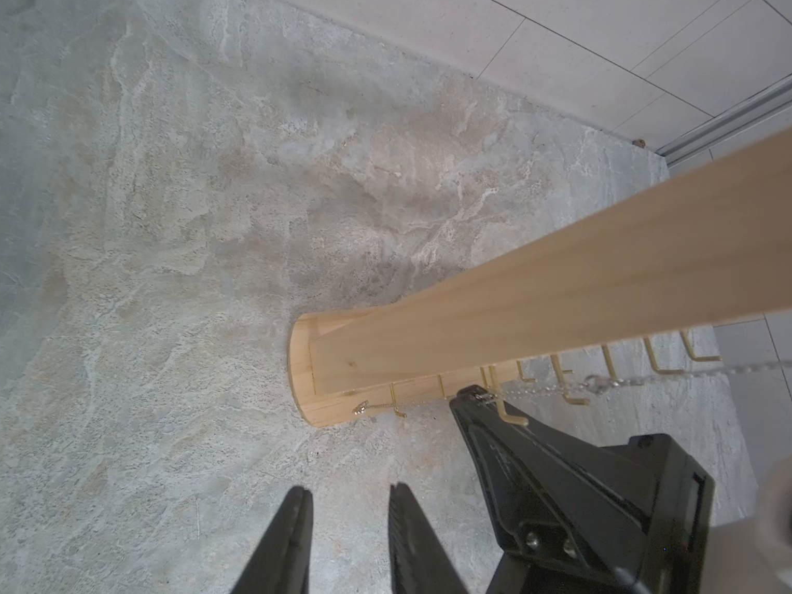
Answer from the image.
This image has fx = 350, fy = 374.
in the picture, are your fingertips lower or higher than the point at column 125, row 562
higher
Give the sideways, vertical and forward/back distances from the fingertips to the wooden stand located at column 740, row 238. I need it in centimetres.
right by 6.8, up by 6.9, back by 0.4
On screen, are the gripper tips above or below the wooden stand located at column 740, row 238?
below
